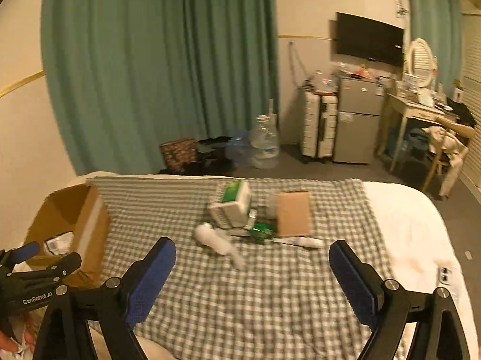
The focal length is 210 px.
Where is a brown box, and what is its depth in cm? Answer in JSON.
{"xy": [293, 212], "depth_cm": 45.2}
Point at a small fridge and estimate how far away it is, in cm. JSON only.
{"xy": [360, 97], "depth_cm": 142.8}
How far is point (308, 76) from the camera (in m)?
1.75
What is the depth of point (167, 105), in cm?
162.5
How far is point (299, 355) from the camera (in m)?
0.25
